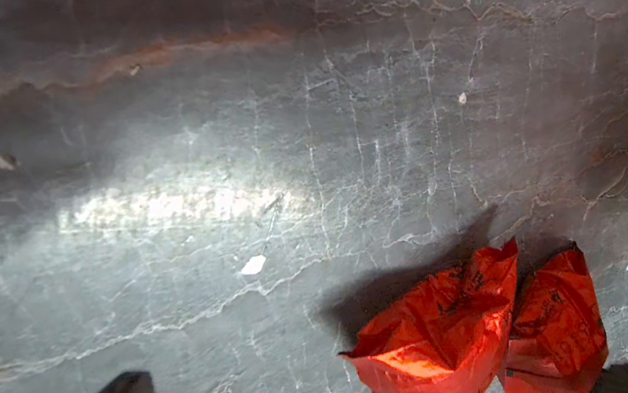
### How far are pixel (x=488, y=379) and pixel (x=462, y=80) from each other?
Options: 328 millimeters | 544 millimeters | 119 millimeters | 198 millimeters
119 millimeters

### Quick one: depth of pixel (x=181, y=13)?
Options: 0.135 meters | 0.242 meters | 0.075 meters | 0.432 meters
0.135 meters

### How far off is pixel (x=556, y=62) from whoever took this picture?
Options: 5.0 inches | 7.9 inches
7.9 inches

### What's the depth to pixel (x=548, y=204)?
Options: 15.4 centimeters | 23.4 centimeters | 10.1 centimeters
23.4 centimeters

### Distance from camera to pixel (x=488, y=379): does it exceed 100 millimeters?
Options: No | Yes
Yes

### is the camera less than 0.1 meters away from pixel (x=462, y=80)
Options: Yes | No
No

